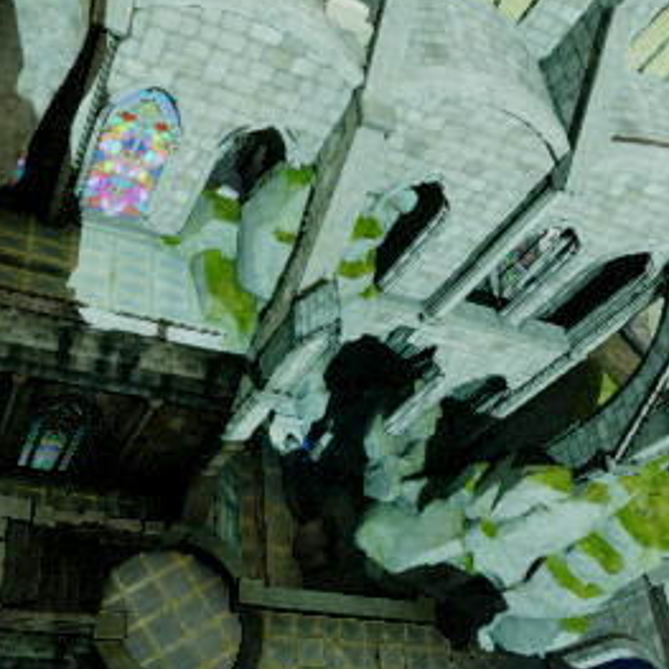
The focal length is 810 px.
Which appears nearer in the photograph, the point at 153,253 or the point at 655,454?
the point at 153,253

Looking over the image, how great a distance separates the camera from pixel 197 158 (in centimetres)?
2034

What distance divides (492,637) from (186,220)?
784 inches

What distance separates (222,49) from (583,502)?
1739cm

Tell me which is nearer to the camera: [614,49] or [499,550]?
[614,49]

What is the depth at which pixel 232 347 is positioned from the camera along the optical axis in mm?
21843

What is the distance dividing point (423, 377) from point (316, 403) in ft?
25.9

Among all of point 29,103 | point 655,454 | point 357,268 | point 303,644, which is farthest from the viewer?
point 303,644

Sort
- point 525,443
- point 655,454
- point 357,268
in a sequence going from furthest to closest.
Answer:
1. point 525,443
2. point 655,454
3. point 357,268

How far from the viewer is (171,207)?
2156 centimetres

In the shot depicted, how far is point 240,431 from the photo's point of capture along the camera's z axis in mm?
22186

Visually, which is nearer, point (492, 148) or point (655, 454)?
point (492, 148)

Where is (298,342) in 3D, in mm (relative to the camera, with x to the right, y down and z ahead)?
(-879, 248, 18680)

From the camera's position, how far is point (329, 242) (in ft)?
64.2

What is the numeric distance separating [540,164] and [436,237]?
10.9 feet

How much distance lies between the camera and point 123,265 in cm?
2136

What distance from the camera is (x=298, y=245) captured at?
21.1 meters

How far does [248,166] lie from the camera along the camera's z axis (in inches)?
1815

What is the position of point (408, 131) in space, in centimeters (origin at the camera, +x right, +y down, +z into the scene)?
(168, -481, 2054)

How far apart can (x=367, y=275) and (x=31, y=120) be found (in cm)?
1078

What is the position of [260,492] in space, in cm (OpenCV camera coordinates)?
(-370, 781, 3895)

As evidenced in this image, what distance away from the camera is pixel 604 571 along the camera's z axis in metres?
27.0

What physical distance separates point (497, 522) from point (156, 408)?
508 inches
